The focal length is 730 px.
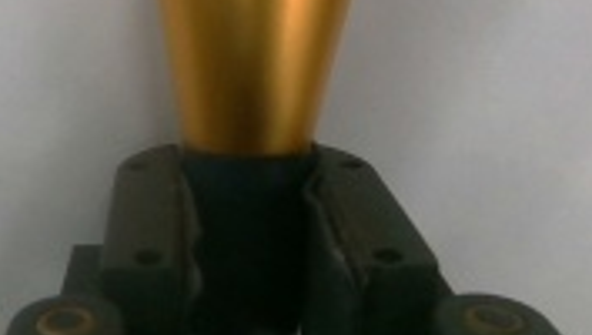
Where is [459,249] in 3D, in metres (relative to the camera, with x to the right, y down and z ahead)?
(0.026, 0.014, 0.127)

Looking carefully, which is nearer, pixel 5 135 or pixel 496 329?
pixel 496 329

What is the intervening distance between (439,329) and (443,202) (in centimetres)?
5.6

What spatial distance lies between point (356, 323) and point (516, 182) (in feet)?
0.213

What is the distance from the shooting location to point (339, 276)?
0.250 feet

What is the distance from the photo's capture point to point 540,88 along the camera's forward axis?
12.6 centimetres

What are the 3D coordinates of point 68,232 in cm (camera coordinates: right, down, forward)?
(-3.4, 1.0, 10.5)

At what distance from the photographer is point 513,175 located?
0.418 ft

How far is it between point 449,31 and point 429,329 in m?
0.061

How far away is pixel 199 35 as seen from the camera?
3.06 inches

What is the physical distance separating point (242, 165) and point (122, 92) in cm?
3.0

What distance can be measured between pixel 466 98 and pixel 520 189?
1.8 cm

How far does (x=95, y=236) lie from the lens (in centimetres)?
10.6

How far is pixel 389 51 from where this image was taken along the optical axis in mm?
117

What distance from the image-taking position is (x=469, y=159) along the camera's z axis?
124 mm

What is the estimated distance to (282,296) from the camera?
0.293 feet

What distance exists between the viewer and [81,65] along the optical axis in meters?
0.102

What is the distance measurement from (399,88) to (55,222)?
5.7cm

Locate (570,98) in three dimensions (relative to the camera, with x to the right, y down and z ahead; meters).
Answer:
(0.044, -0.011, 0.128)
